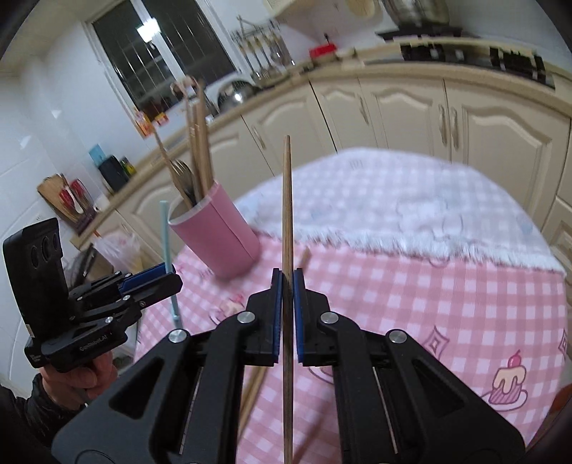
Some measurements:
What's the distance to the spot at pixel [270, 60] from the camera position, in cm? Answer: It's 136.9 centimetres away.
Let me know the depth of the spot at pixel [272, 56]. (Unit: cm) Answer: It's about 135.4 centimetres away.
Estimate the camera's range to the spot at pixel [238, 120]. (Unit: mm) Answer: Looks like 1025 millimetres.
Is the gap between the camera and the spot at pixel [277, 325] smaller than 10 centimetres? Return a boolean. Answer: True
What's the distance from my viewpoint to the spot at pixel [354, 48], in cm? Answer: The spot at pixel [354, 48] sits about 116.3 centimetres away.
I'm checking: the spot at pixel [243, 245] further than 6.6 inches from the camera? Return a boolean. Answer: True
